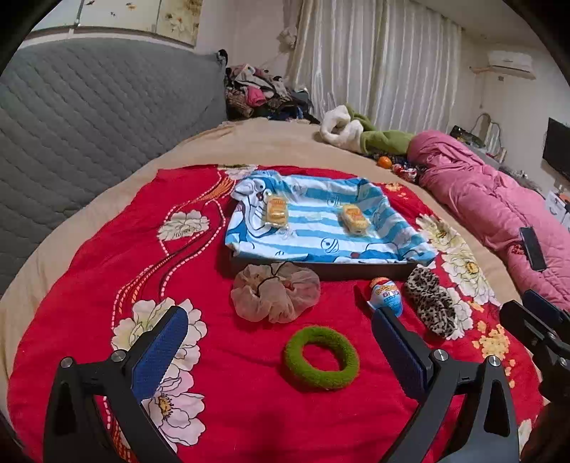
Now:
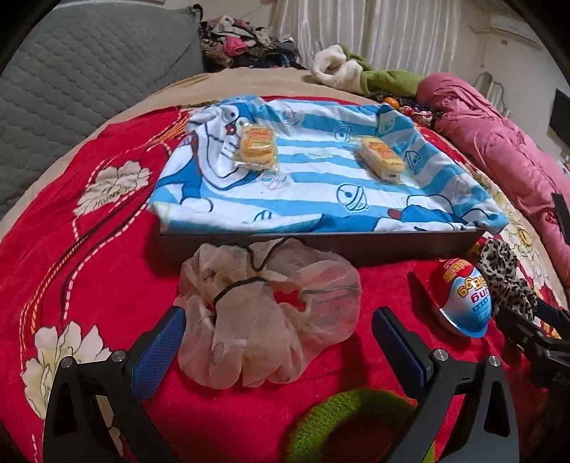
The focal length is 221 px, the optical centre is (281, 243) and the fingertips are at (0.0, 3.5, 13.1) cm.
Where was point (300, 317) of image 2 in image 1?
[292, 293]
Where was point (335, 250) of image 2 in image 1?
[309, 268]
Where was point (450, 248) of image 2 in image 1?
[387, 274]
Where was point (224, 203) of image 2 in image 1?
[259, 245]
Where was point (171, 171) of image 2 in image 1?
[233, 226]
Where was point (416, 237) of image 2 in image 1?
[359, 266]
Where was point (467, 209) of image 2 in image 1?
[407, 251]
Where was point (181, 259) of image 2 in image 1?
[239, 270]
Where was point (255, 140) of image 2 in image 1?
[275, 209]
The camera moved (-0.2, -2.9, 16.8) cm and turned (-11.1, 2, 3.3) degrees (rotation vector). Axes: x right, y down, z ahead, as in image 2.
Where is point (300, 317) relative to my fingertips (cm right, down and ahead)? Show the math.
In image 1: (292, 293)
Lens distortion: small
Corrected for the turn = (292, 293) rotated by (11.1, -2, -3.3) degrees = (286, 249)
Parallax in y = 249 - 317 = -68 px
Pixels from centre = 249 - 243 = 6 px
Depth = (focal length × move down - pixels from centre × move ahead) / parallax = (221 × (-2.9) - 6 × 16.8) / (-68) = (-640.9 - 100.8) / (-68) = -741.7 / (-68) = 10.9 cm
Right of the camera ≈ 1.0 cm
Down from the camera ≈ 3.8 cm
From the fingertips = (right, down, depth) - fingertips = (1.0, 3.8, 10.9) - (0.0, 3.5, 13.1) = (1.0, 0.3, -2.2) cm
Is that point where the fingertips would close? yes
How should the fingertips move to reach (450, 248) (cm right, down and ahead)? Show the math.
In image 1: (387, 274)
Lens distortion: too large to triangulate
Estimated depth ≈ 16.6 cm
Right of the camera ≈ 16.3 cm
Down from the camera ≈ 0.4 cm
From the fingertips = (right, down, depth) - fingertips = (16.3, 0.4, 16.6) - (0.0, 3.5, 13.1) = (16.3, -3.1, 3.5) cm
Is that point where the fingertips would close? no
